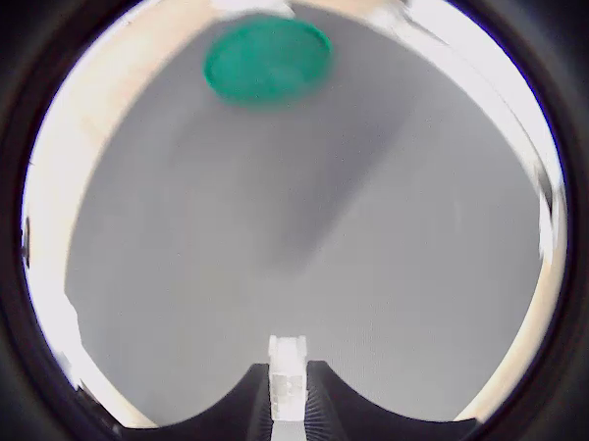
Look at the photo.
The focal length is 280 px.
**Question:** What depth does the camera see the flat round green lid at 266,61 at? Answer in a sentence.
**Answer:** The camera sees the flat round green lid at 266,61 at a depth of 148 millimetres.

**Question:** What depth does the camera see the surface at 202,375 at? Answer in a sentence.
**Answer:** The camera sees the surface at 202,375 at a depth of 134 millimetres.

**Question:** What depth does the camera see the surface at 376,68 at? Answer in a sentence.
**Answer:** The camera sees the surface at 376,68 at a depth of 147 millimetres.

**Question:** What depth does the camera see the surface at 233,291 at? Answer in a sentence.
**Answer:** The camera sees the surface at 233,291 at a depth of 139 millimetres.

**Question:** What depth does the camera see the surface at 343,33 at? Answer in a sentence.
**Answer:** The camera sees the surface at 343,33 at a depth of 151 millimetres.

**Question:** What depth does the camera see the surface at 217,351 at? Answer in a sentence.
**Answer:** The camera sees the surface at 217,351 at a depth of 136 millimetres.

**Question:** Guess how far the surface at 420,241 is from the lens. Answer in a sentence.
**Answer:** The z-distance from the camera to the surface at 420,241 is 138 millimetres.

